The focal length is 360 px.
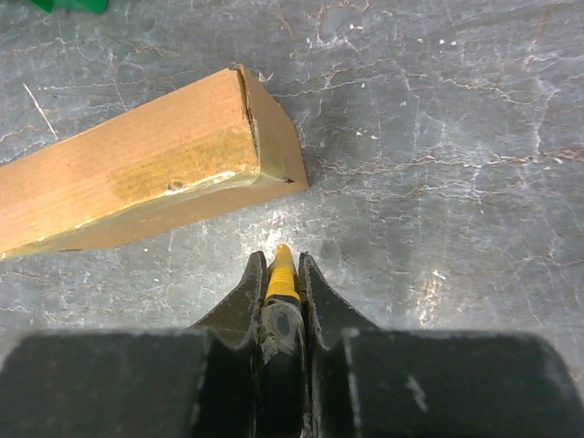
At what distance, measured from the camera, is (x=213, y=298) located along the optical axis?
274mm

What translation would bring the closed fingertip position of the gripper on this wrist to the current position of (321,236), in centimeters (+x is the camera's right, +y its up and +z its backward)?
(2.4, 0.6, -10.1)

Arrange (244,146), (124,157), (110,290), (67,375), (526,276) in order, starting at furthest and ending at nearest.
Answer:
1. (110,290)
2. (526,276)
3. (124,157)
4. (244,146)
5. (67,375)

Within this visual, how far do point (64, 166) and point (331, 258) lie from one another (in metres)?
0.173

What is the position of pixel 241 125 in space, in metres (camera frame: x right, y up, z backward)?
(-0.023, 0.044, -0.166)

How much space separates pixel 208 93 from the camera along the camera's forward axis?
6.82 inches

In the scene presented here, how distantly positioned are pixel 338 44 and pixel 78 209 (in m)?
0.197

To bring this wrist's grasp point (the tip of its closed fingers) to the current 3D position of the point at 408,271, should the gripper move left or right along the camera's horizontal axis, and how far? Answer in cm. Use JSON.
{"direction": "right", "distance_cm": 7.9}

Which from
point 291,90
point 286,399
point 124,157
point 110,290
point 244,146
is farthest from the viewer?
point 110,290

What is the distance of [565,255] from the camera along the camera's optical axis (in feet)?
0.682

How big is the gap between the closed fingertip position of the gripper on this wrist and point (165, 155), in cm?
8.3

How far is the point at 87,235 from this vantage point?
0.217 meters

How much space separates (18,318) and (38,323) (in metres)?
0.025

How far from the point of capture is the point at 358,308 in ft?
0.794

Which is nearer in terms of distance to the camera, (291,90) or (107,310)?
(291,90)

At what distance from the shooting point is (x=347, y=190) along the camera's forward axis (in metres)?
0.245

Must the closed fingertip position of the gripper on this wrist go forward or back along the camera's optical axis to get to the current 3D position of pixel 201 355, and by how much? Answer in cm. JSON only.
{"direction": "back", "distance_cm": 11.1}

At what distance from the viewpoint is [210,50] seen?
27.7cm

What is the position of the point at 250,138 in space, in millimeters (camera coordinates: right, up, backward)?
(-18, 38, -165)

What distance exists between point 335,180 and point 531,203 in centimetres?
12.1

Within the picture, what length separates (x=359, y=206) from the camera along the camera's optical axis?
0.796 ft

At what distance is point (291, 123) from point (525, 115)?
0.146m

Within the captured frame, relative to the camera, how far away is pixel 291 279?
0.115m

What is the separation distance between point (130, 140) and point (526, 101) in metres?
0.231

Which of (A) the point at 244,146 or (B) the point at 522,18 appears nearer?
(A) the point at 244,146

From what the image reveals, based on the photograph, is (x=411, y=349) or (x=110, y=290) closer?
(x=411, y=349)

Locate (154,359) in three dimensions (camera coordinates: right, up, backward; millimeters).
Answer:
(-12, -13, -33)
